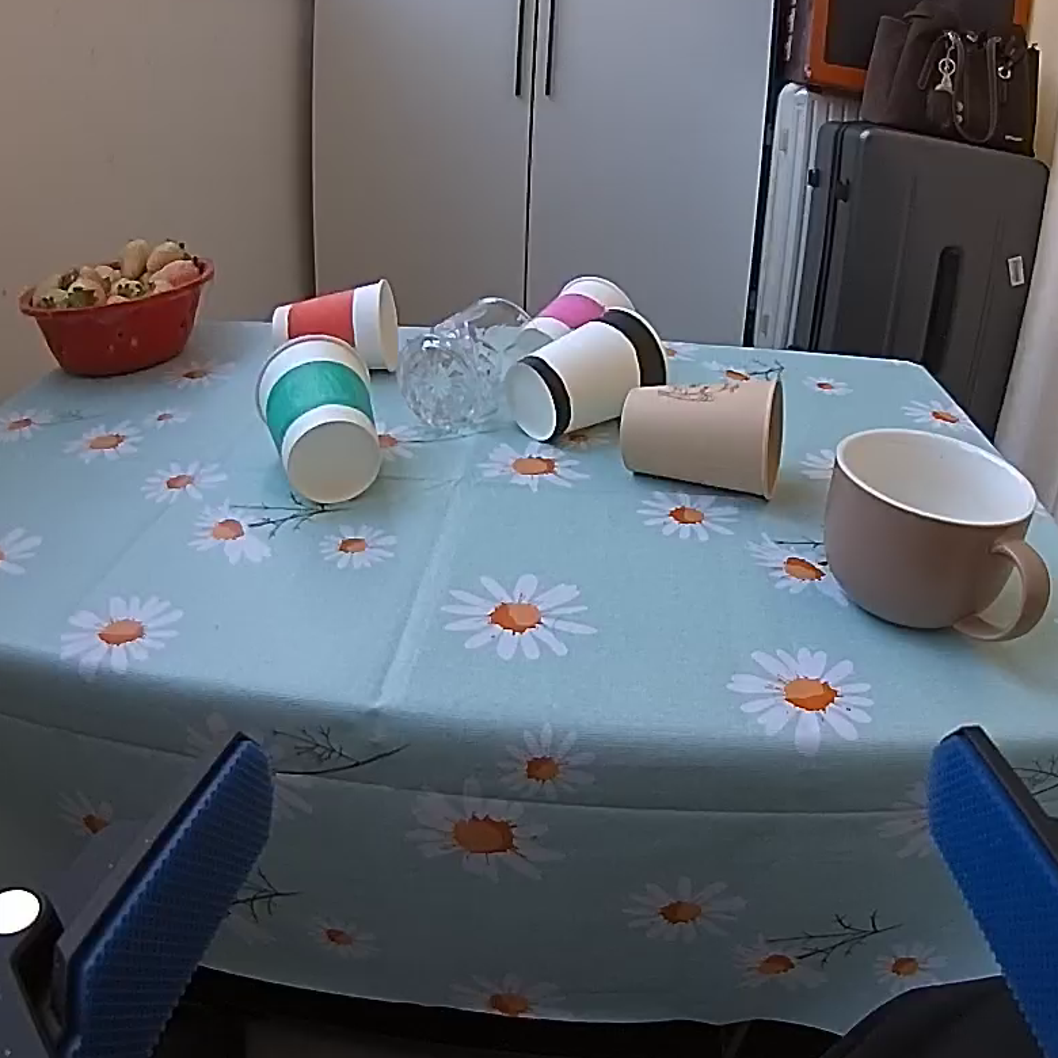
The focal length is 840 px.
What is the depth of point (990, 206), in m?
1.218
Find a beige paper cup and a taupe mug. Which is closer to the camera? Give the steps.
Beige paper cup: at (720, 436), depth: about 46.4 cm
Taupe mug: at (924, 521), depth: about 33.6 cm
Depths: 33.6 < 46.4
Closer to the camera: taupe mug
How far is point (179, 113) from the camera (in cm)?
119.5
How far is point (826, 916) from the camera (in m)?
0.358
